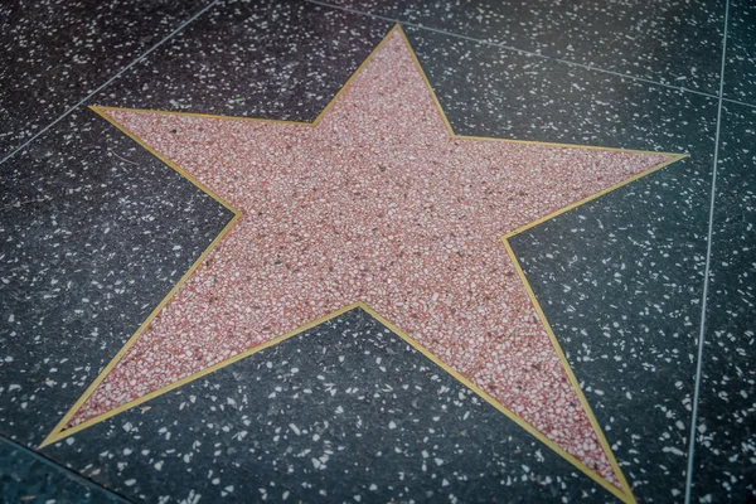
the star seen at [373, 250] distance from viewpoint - 101.7 centimetres
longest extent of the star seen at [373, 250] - 76.0 centimetres
